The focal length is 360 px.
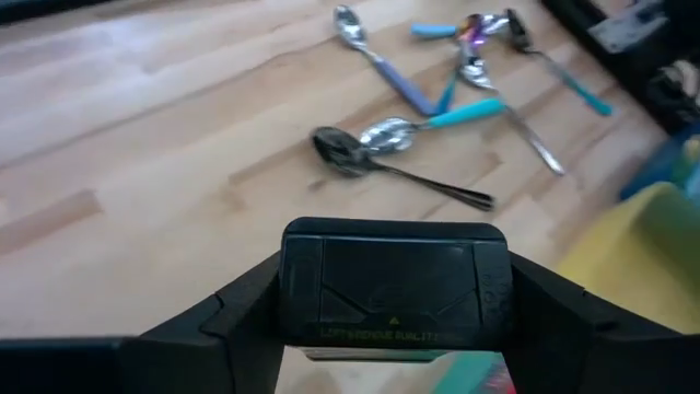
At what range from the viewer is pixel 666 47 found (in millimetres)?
477

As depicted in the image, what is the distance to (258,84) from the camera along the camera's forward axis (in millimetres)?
363

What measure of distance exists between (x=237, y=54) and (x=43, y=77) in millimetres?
170

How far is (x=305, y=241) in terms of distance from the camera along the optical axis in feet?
0.278

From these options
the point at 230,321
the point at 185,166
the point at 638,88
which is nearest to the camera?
the point at 230,321

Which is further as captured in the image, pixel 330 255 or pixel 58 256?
pixel 58 256

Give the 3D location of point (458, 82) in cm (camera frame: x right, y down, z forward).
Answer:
(13.1, -14.7, 43.9)

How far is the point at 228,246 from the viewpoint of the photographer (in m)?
0.295

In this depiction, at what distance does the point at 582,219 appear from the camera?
40.5 cm

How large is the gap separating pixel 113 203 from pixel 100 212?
12mm

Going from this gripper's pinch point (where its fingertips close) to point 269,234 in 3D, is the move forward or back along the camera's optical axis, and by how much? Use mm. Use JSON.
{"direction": "forward", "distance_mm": 197}

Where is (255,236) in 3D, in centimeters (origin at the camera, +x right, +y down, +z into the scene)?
(-8.4, 3.1, 30.3)

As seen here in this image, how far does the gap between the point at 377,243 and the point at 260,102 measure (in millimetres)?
308

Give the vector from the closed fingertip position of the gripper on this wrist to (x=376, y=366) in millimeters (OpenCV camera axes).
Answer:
(9, 115, 177)

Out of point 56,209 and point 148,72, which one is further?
point 148,72

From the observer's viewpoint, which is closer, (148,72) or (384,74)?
(148,72)

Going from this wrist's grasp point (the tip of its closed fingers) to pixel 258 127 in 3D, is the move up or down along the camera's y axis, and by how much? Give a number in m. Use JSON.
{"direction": "up", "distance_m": 0.090}

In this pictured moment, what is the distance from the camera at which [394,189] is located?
1.167 ft

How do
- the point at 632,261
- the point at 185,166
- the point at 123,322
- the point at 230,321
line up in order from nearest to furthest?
the point at 230,321, the point at 123,322, the point at 185,166, the point at 632,261

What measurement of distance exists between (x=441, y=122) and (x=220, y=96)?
235 millimetres

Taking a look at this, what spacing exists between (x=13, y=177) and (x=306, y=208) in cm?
23.1

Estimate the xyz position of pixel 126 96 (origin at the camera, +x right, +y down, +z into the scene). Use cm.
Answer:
(-20.8, -9.5, 32.2)

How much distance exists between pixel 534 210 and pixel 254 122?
314 millimetres

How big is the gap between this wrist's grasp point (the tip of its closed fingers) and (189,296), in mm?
221

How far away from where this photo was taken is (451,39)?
0.469 meters

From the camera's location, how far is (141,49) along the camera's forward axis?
34.3cm

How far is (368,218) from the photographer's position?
1.087 ft
